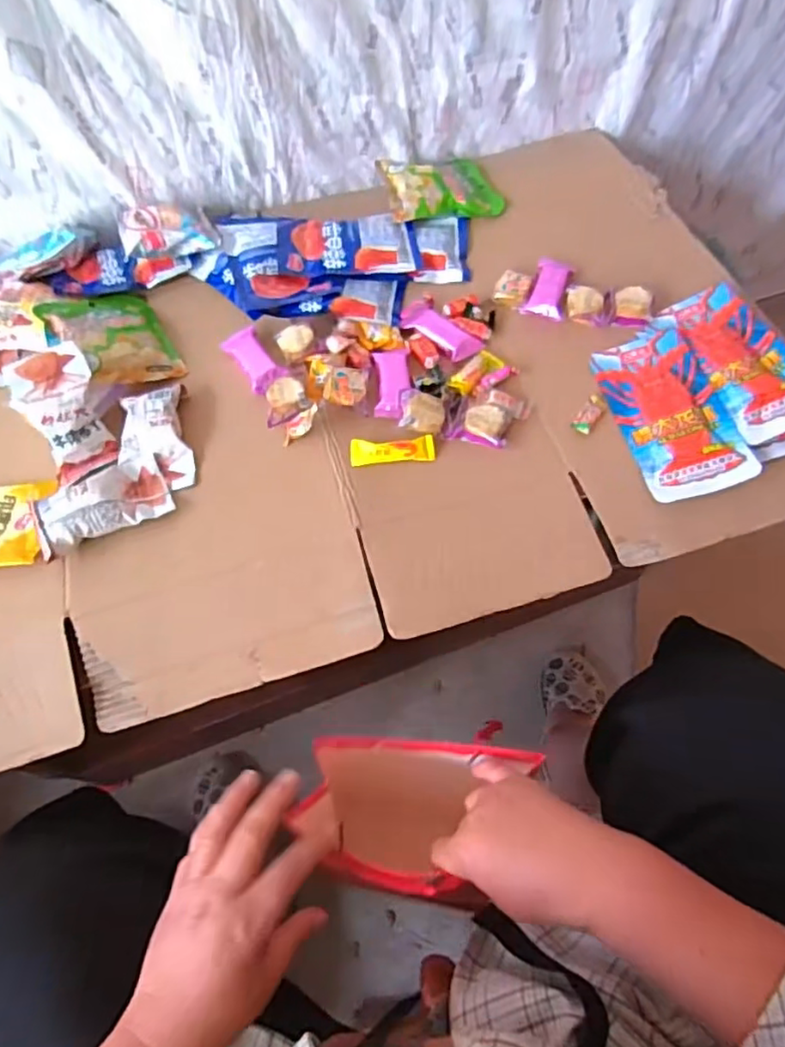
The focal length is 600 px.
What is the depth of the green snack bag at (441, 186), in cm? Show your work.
Edge pixels: (390, 201), (505, 197)
Real span ≈ 15.4 cm
Apparent span = √((505 − 390)² + (201 − 197)²) = 115 px
Distance = focal length × real span / apparent span = 600 × 15.4 / 115 = 80.3 cm
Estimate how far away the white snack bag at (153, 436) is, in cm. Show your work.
Edge pixels: (174, 383), (175, 492)
Real span ≈ 11.4 cm
Apparent span = √((175 − 174)² + (492 − 383)²) = 109 px
Distance = focal length × real span / apparent span = 600 × 11.4 / 109 = 62.8 cm
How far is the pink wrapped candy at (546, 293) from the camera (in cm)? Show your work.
Edge pixels: (554, 260), (540, 316)
Real span ≈ 6.9 cm
Apparent span = √((554 − 540)² + (316 − 260)²) = 58 px
Distance = focal length × real span / apparent span = 600 × 6.9 / 58 = 71.4 cm
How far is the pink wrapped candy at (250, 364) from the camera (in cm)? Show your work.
Edge pixels: (233, 334), (271, 383)
Real span ≈ 7.0 cm
Apparent span = √((271 − 233)² + (383 − 334)²) = 62 px
Distance = focal length × real span / apparent span = 600 × 7.0 / 62 = 67.7 cm
